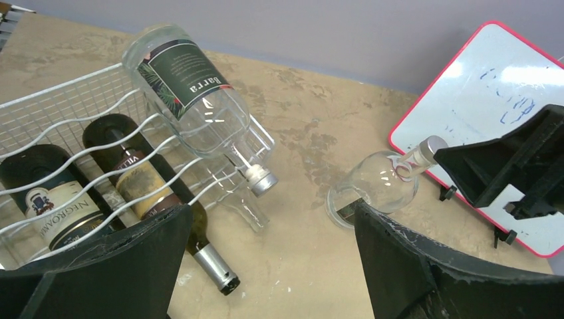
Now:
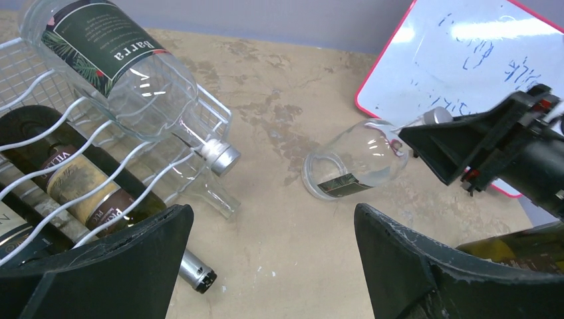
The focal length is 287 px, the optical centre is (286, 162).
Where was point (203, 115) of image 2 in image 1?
[250, 139]
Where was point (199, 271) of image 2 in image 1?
[226, 275]
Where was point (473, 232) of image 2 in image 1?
hidden
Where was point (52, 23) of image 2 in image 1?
[148, 58]
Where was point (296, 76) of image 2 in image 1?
[336, 107]
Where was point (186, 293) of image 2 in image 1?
[210, 292]
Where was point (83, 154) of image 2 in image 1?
[149, 160]
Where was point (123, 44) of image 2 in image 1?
[198, 79]
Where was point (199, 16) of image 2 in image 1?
[257, 45]
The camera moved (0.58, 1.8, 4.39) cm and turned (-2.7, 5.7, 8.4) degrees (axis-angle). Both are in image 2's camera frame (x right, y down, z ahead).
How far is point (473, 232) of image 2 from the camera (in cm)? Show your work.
Match in image 1: hidden, so can't triangulate
Estimated depth ≈ 56.8 cm
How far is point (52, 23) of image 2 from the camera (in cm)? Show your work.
Match in image 1: (148, 58)
Lens distortion: small
Without the rotation = (148, 58) rotated by (2.7, -5.7, -8.4) degrees = (92, 61)
Parallax in x = 92 − 52 = 40 px
Pixels from centre = 92 − 286 = -194 px
Depth = (focal length × move right − pixels from centre × move ahead) / parallax = (287 × 0.58 − (-194) × 4.39) / 40 = (166.46 − (-851.66)) / 40 = 1018.12 / 40 = 25.5 cm
